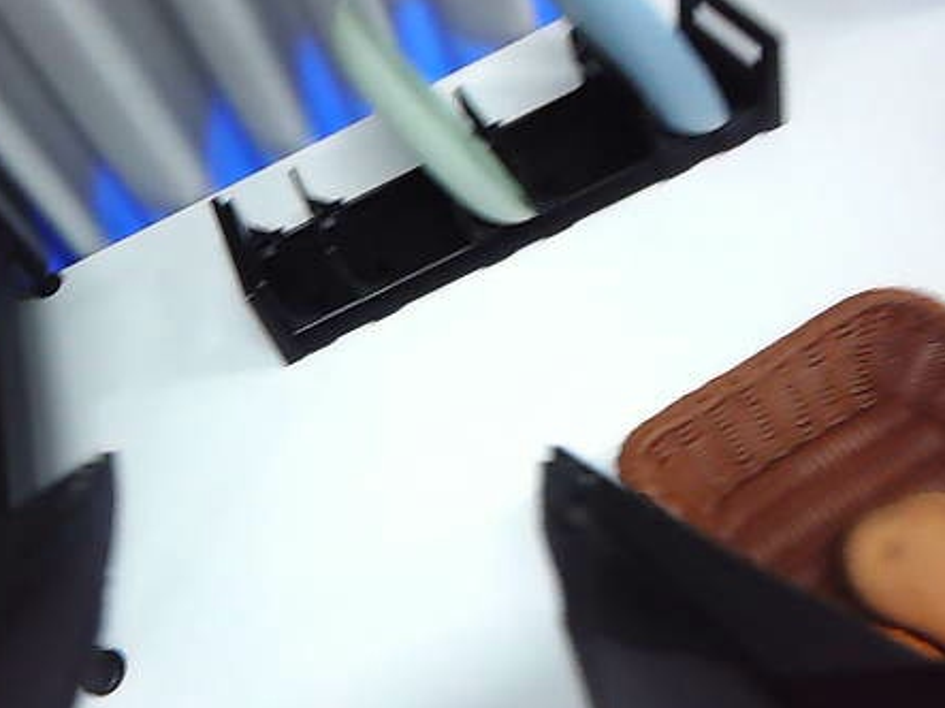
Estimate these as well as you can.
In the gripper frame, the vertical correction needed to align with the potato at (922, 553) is 191 mm down.
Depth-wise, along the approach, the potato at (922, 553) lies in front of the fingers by 250 mm.
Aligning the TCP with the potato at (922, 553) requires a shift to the right.
